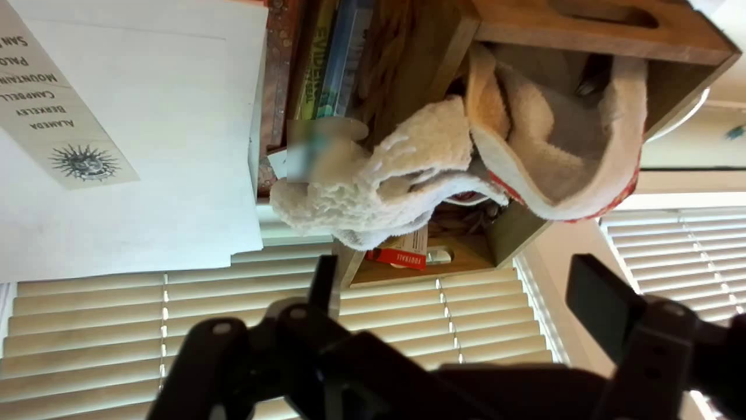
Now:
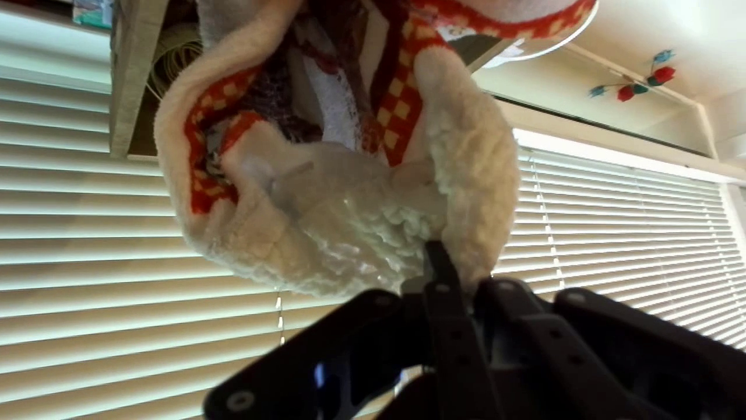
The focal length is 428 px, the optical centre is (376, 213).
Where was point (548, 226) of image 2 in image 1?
[722, 283]
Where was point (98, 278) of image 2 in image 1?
hidden
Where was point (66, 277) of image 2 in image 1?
hidden
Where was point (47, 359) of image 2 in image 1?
out of view
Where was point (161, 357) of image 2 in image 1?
out of view
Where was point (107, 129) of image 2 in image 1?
hidden
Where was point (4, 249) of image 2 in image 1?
hidden
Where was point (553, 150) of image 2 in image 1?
[703, 205]
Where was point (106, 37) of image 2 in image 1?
hidden
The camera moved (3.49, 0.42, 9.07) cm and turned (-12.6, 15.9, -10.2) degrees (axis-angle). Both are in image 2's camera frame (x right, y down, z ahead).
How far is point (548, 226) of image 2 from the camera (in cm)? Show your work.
Same point in image 1: (722, 283)
Lens distortion: small
Without the rotation = (722, 283) rotated by (12.6, -15.9, 10.2) degrees = (547, 225)
Disparity in x = 547 - 548 = -1 px, too small to triangulate
Depth ≈ 75.9 cm
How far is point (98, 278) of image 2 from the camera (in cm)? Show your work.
Same point in image 1: hidden, so can't triangulate
Depth ≈ 35.6 cm
